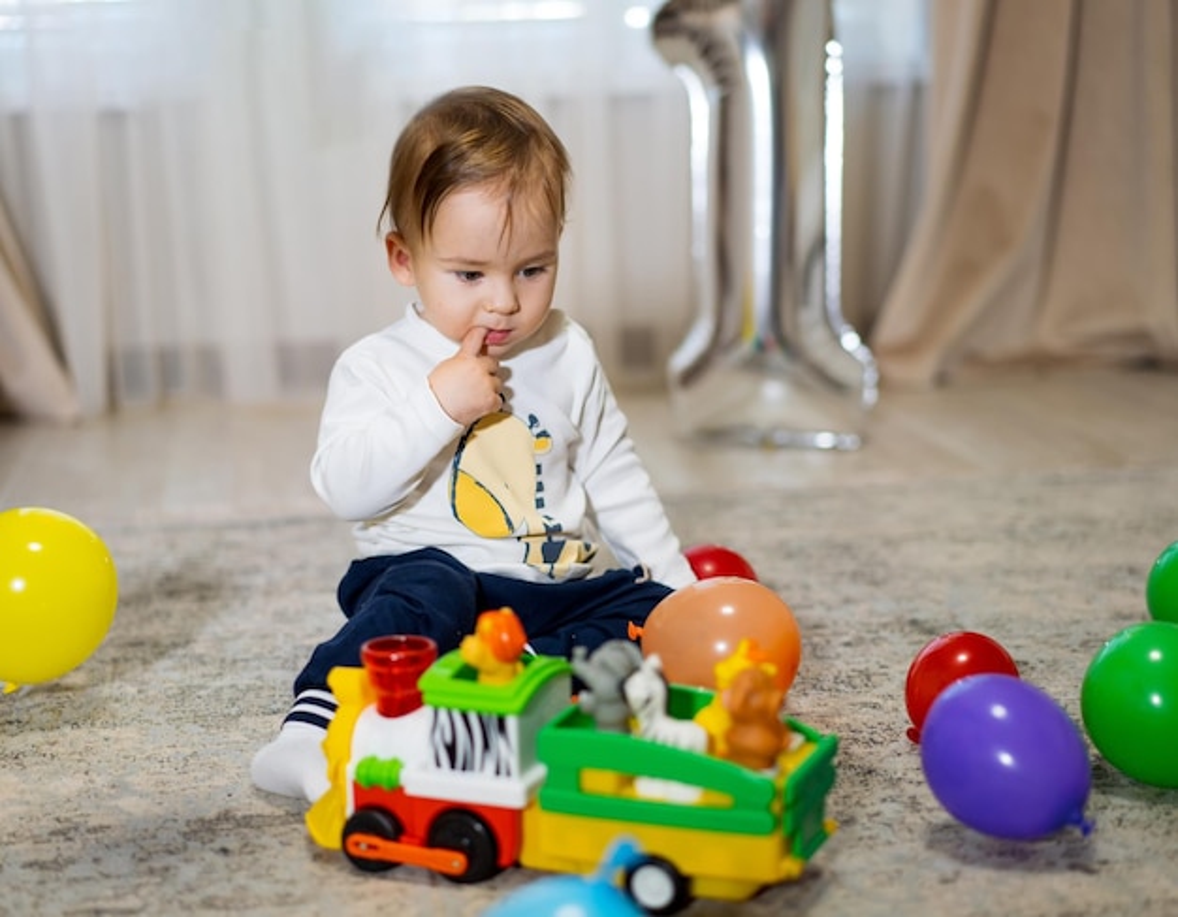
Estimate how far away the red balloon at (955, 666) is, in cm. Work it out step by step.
Endpoints: (906, 731), (1013, 659)
True span: about 10.9 cm
Span in the image = sqrt((1013 - 906)^2 + (731 - 659)^2) = 129 px
Focal length: about 1490 px
Distance from the camera = focal length * true span / span in the image = 1490 * 10.9 / 129 = 125.9 cm
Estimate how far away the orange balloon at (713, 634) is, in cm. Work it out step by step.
Endpoints: (641, 635), (801, 635)
True span: about 12.4 cm
Span in the image = 801 - 641 = 160 px
Distance from the camera = focal length * true span / span in the image = 1490 * 12.4 / 160 = 115.5 cm
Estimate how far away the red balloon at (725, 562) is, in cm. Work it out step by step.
Endpoints: (684, 552), (757, 580)
True span: about 8.0 cm
Span in the image = sqrt((757 - 684)^2 + (580 - 552)^2) = 78 px
Distance from the camera = focal length * true span / span in the image = 1490 * 8.0 / 78 = 152.8 cm
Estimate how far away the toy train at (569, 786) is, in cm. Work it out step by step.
Endpoints: (325, 740), (830, 820)
True span: about 34.3 cm
Span in the image = sqrt((830 - 325)^2 + (820 - 740)^2) = 511 px
Distance from the camera = focal length * true span / span in the image = 1490 * 34.3 / 511 = 100.0 cm
